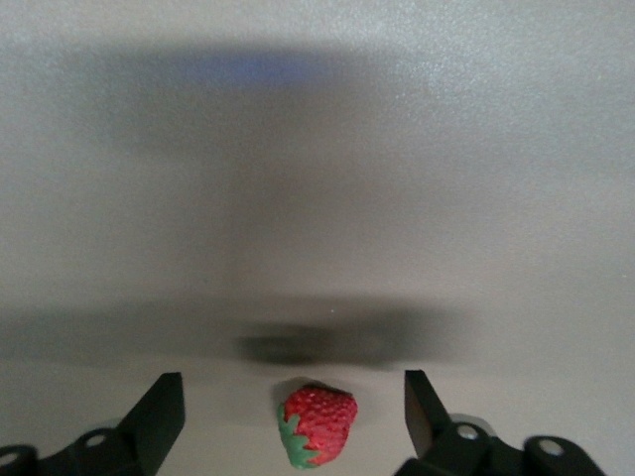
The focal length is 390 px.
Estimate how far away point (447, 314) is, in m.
0.160
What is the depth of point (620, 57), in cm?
12.2
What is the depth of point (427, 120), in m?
0.130
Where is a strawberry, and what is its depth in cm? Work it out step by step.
Pixel: (316, 416)
Endpoints: (278, 415), (347, 438)
Size in the image = √((347 − 278)² + (438 − 415)²) = 73 px
True size ≈ 3.0 cm
Depth = focal length × true size / size in the image = 390 × 3.0 / 73 = 16.0 cm
